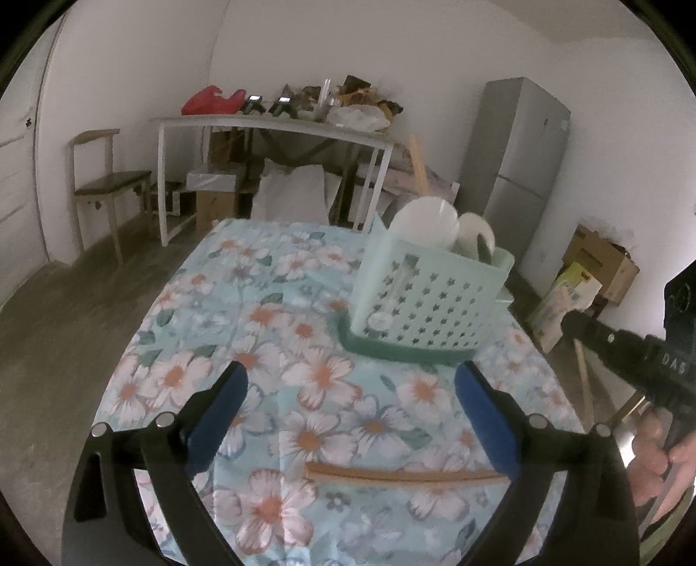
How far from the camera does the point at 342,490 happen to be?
6.30 inches

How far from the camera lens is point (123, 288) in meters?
0.896

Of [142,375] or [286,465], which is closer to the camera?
[286,465]

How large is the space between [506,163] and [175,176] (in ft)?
8.383

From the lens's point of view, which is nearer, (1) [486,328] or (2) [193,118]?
(1) [486,328]

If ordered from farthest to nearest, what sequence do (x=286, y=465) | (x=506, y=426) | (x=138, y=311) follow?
1. (x=138, y=311)
2. (x=286, y=465)
3. (x=506, y=426)

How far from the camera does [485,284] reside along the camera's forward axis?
0.777ft

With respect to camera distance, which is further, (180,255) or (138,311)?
(180,255)

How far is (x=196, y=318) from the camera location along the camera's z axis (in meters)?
0.265

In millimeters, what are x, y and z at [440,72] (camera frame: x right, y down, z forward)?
(784, -1883, 1601)

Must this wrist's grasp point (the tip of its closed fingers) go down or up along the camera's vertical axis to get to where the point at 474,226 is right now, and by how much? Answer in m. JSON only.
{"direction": "up", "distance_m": 0.109}

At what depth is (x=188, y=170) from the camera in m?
1.792

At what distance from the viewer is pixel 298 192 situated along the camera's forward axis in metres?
1.511

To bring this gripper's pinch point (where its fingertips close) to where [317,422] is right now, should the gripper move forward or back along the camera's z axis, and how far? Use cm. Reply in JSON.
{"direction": "forward", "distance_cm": 7.1}

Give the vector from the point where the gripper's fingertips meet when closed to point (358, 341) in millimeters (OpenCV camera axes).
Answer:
(11, 16, 151)

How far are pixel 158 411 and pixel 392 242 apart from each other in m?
0.243

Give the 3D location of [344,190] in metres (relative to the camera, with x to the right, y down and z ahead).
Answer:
(-0.023, -0.724, 1.793)

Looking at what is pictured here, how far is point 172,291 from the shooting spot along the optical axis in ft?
0.952

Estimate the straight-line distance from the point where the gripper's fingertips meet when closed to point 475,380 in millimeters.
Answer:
63

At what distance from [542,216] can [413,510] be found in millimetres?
2445

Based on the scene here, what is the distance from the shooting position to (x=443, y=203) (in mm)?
198

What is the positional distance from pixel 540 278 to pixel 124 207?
3208 millimetres

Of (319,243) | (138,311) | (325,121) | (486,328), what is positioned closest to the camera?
(486,328)

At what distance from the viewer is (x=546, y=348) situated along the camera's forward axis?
47.12 inches

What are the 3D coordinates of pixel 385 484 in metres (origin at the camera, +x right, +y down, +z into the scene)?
(0.029, 0.148, 0.169)

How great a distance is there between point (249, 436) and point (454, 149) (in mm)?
2523

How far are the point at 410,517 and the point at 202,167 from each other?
1.685 m
